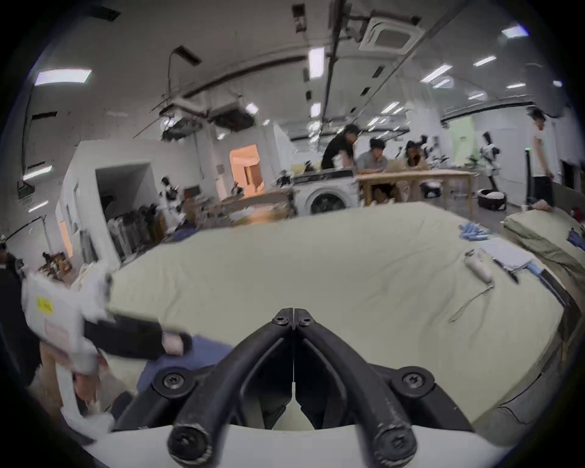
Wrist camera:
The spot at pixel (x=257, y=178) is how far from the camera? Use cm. 654.3 centimeters
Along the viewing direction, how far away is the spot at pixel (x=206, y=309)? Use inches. 15.0 inches
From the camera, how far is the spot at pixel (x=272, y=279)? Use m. 0.481 meters
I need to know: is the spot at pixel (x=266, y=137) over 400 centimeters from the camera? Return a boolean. True
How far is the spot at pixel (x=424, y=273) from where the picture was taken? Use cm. 35.2 centimeters
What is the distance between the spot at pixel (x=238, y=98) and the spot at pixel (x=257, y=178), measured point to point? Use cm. 435.6 centimeters
